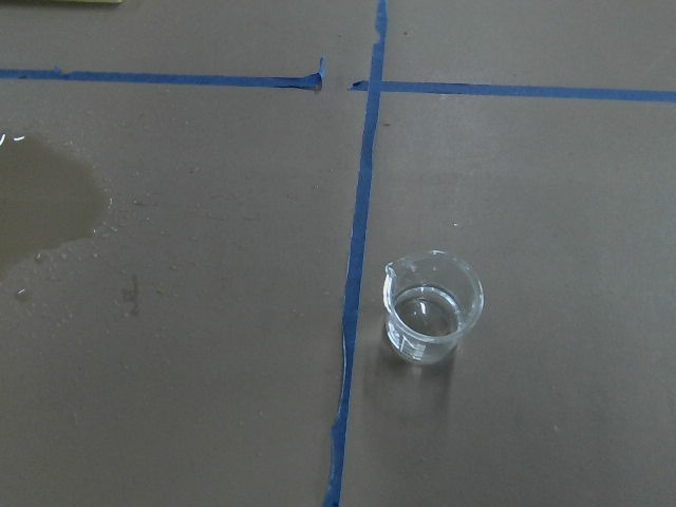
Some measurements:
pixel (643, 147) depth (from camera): 35 cm
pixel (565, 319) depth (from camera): 30 cm
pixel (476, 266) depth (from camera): 32 cm
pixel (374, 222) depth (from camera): 34 cm
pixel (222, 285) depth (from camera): 33 cm
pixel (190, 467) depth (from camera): 28 cm
